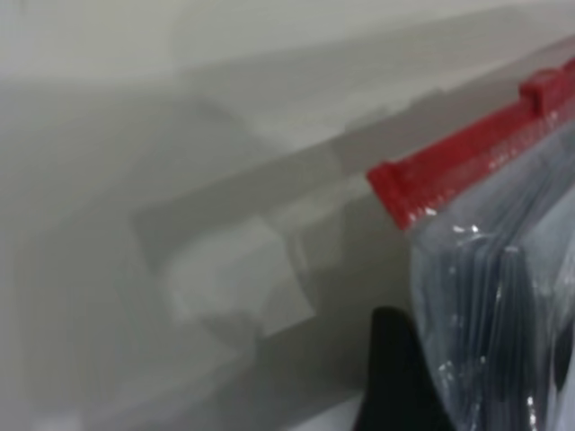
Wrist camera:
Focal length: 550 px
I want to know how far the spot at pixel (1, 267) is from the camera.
Somewhere near 0.10 metres.

